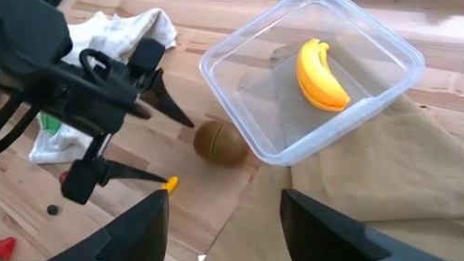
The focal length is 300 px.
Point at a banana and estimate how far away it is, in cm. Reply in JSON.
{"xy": [321, 75], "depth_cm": 32.8}
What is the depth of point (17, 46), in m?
0.23
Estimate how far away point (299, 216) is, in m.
0.09
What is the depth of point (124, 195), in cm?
41.1
